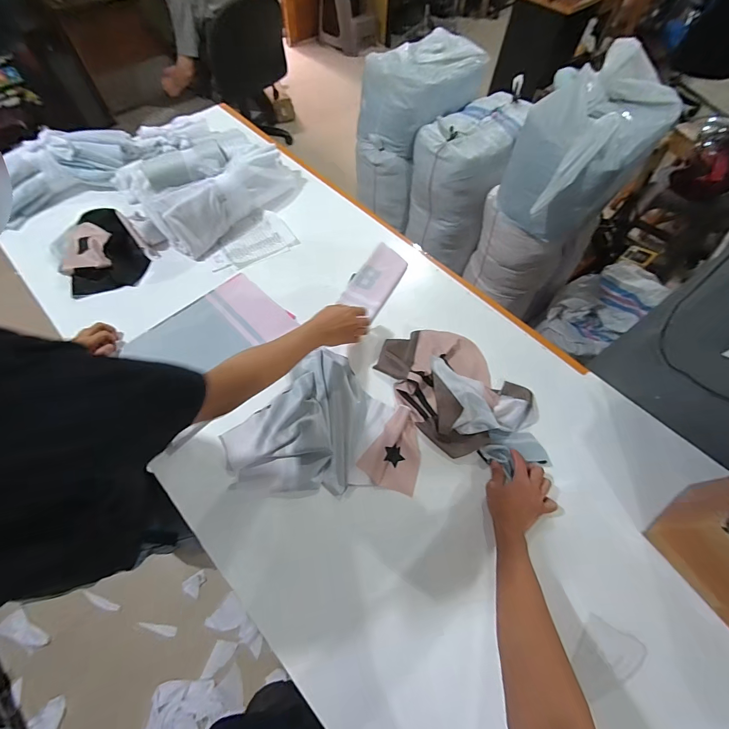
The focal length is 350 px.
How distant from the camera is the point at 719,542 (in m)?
0.500

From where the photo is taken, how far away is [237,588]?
1.882ft

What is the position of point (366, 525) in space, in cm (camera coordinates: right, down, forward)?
(0.3, 28.5, 62.8)

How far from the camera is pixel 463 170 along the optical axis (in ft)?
4.218

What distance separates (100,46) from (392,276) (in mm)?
2368

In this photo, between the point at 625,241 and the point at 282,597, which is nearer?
the point at 282,597

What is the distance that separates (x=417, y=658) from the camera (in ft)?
1.811

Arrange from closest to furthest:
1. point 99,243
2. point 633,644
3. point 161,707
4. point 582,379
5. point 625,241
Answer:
point 633,644, point 582,379, point 99,243, point 161,707, point 625,241

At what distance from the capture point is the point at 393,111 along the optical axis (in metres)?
1.321

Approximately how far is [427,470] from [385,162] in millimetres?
1313

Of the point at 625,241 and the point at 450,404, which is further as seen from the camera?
the point at 625,241

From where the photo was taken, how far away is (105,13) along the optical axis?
1849 mm

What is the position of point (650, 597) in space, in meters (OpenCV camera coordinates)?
(0.467, 0.382, 0.579)

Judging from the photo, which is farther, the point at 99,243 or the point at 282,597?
the point at 99,243

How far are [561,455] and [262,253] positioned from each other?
82.2 centimetres

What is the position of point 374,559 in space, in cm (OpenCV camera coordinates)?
(1.7, 33.6, 61.1)

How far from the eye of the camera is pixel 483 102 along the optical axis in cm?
139.5

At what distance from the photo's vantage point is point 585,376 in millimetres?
755

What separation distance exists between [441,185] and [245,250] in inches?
33.07

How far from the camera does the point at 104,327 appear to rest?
0.757m

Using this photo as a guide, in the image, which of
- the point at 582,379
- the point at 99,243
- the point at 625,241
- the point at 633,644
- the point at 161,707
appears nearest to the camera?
the point at 633,644

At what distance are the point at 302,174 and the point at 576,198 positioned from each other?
82.4 centimetres

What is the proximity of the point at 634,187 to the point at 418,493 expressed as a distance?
1626 mm
